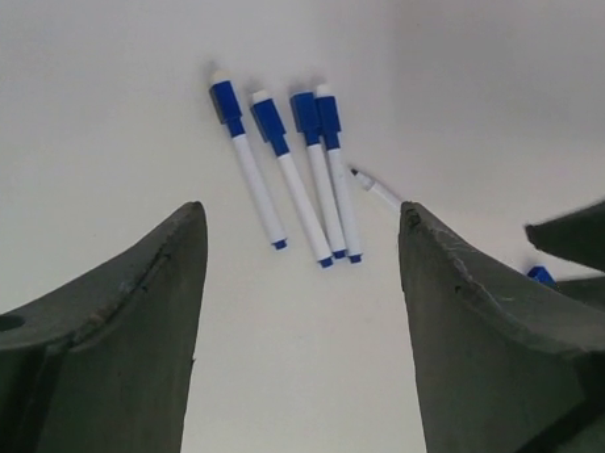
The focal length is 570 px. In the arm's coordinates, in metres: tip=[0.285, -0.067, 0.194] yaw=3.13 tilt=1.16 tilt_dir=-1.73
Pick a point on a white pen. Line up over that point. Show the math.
White pen: at (222, 95)
Going straight down, the gripper lands at: (197, 256)
Error right in the image ≈ 0.009 m
Error up in the image ≈ 0.093 m
Image right, in the arm's axes = (cos(yaw), sin(yaw)) = (cos(3.13), sin(3.13)) = (-1.000, 0.012)
Image up, in the arm's axes = (-sin(yaw), cos(yaw)) = (-0.012, -1.000)
Move = error right × image right + error up × image up = 0.009 × (-1.000, 0.012) + 0.093 × (-0.012, -1.000) = (-0.010, -0.093) m
Goal = tip + move = (0.285, -0.067) + (-0.010, -0.093) = (0.275, -0.160) m
Length of the move = √((-0.010)² + (-0.093)²) = 0.094 m
Lined up already (within 0.02 m)? 0.094 ≥ 0.02, so no
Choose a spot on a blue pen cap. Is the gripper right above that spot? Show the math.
Blue pen cap: at (266, 114)
Going straight down, the gripper lands at: (197, 256)
Error right in the image ≈ 0.036 m
Error up in the image ≈ 0.083 m
Image right, in the arm's axes = (cos(yaw), sin(yaw)) = (cos(3.13), sin(3.13)) = (-1.000, 0.012)
Image up, in the arm's axes = (-sin(yaw), cos(yaw)) = (-0.012, -1.000)
Move = error right × image right + error up × image up = 0.036 × (-1.000, 0.012) + 0.083 × (-0.012, -1.000) = (-0.037, -0.083) m
Goal = tip + move = (0.285, -0.067) + (-0.037, -0.083) = (0.248, -0.150) m
Length of the move = √((-0.037)² + (-0.083)²) = 0.091 m
Lined up (within 0.02 m)? 0.091 ≥ 0.02, so no
